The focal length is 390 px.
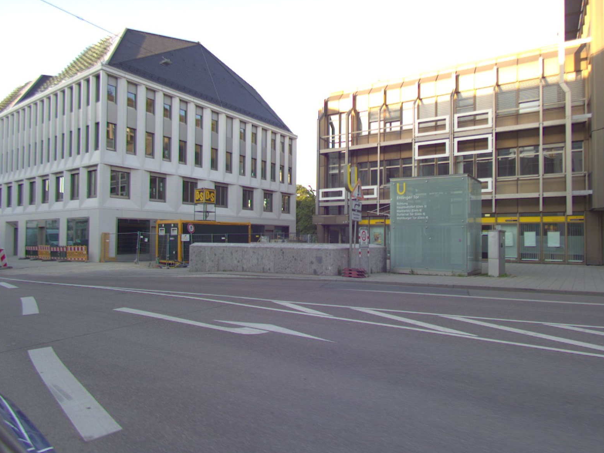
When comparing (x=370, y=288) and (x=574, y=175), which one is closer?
(x=370, y=288)

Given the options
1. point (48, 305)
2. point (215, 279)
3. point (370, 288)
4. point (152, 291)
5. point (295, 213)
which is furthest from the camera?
point (295, 213)

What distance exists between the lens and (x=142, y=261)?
95.5 feet

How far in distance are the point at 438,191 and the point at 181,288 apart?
10.8 m

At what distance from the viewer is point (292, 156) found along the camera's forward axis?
144ft

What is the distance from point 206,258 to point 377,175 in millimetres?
19687

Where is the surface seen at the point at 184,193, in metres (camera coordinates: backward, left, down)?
(-36.08, 10.80, -2.94)

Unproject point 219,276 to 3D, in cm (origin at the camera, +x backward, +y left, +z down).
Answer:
(-1586, 334, 199)

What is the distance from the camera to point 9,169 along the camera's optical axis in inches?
1450

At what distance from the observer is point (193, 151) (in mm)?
32778

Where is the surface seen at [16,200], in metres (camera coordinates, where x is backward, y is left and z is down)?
(-35.85, 25.65, -2.27)

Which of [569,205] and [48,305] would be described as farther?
[569,205]

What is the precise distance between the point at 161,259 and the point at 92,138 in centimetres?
1029

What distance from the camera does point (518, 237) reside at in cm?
2317

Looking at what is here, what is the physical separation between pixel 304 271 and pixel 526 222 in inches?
628

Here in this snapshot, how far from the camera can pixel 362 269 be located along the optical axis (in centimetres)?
1587

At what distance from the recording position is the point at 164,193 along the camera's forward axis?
30.9m

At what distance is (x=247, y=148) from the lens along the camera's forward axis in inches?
1497

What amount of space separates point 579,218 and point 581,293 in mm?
14082

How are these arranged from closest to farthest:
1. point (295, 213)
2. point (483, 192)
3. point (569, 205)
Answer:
point (569, 205), point (483, 192), point (295, 213)

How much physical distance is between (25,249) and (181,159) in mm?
14817

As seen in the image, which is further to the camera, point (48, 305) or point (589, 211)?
point (589, 211)

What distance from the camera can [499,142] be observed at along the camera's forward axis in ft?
77.8
